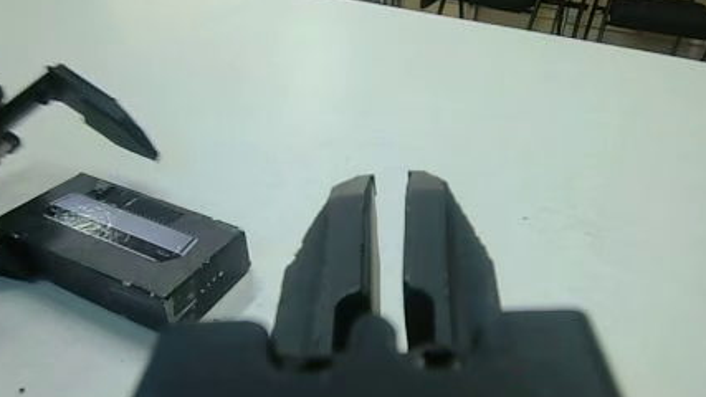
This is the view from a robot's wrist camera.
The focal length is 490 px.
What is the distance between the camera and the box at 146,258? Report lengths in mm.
Depth: 223mm.
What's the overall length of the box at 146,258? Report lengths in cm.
11.9cm end to end.
